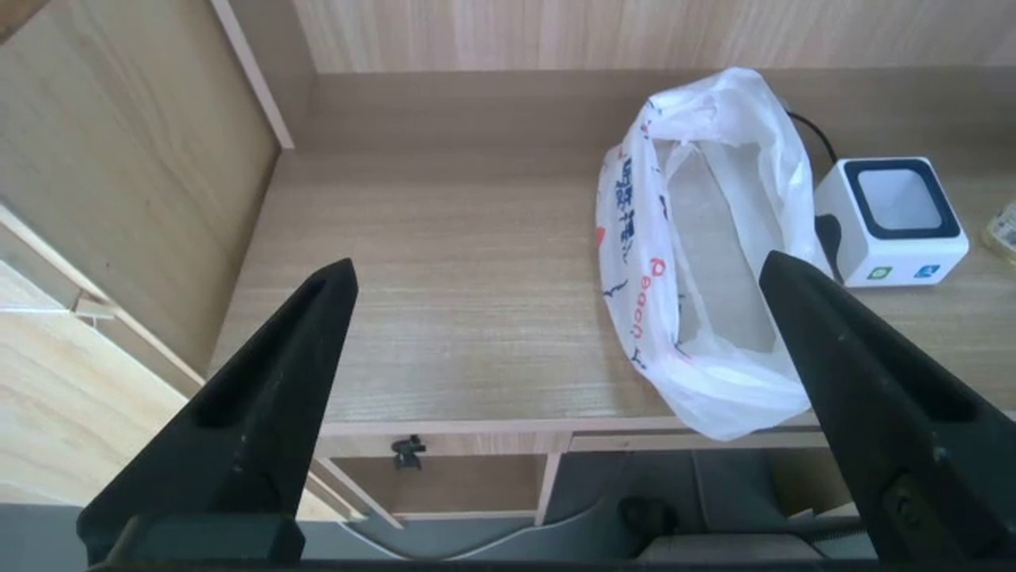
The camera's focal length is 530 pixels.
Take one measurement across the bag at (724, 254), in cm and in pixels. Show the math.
Physical size ≈ 18.5 cm
Opposite edges: (602, 277), (816, 238)
Apparent size = √((816 - 602)² + (277 - 238)²) = 218 px
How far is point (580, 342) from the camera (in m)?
0.470
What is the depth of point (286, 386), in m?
0.092
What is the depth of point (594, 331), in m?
0.476
